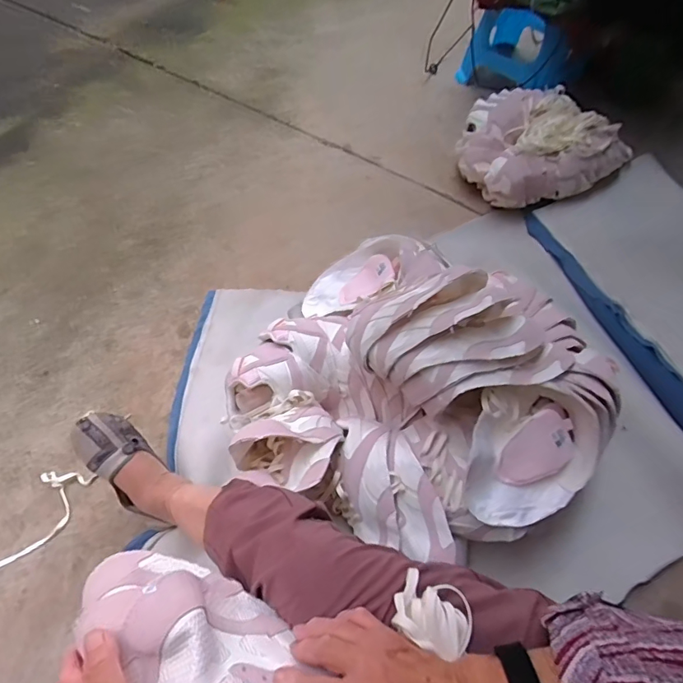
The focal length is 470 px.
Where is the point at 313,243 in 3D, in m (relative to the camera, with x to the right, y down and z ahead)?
(-0.068, -0.239, 1.150)

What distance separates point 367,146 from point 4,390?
1.09 metres

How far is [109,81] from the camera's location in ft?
4.80

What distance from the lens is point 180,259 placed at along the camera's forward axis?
1080mm

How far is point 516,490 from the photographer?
66.8 cm

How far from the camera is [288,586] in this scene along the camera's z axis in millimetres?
432

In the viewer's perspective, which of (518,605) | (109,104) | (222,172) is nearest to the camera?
(518,605)

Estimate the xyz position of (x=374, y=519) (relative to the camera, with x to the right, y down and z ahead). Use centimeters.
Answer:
(4.8, 25.9, 68.1)

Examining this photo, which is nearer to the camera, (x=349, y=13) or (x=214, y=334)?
(x=214, y=334)

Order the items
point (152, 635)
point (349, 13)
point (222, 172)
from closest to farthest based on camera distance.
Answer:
point (152, 635)
point (222, 172)
point (349, 13)

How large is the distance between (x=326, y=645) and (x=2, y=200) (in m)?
1.29

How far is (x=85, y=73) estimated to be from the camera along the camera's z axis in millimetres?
1490

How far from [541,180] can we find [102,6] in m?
1.72

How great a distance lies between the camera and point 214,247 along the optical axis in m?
1.12

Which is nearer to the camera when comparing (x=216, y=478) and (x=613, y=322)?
(x=216, y=478)

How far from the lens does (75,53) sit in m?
1.55

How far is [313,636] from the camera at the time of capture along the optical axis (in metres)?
0.39

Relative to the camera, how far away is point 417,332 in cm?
64.3

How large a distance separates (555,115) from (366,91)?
0.59 m

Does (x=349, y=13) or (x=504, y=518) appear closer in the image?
(x=504, y=518)

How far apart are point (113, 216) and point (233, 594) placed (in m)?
0.99

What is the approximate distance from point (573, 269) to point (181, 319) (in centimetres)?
91.6

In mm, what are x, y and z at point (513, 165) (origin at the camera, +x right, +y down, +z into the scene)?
(417, -427, 1141)
